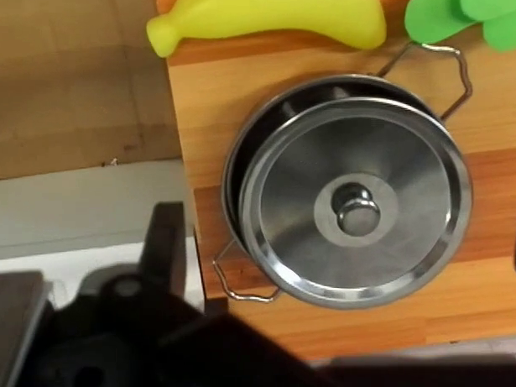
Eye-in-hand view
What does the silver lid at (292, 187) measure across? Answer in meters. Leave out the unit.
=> 0.097
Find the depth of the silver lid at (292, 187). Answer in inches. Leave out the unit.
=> 10.3
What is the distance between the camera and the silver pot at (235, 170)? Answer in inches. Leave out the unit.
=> 10.5
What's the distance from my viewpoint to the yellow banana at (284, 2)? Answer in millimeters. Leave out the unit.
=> 241
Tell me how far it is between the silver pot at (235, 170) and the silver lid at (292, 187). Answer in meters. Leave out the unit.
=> 0.026
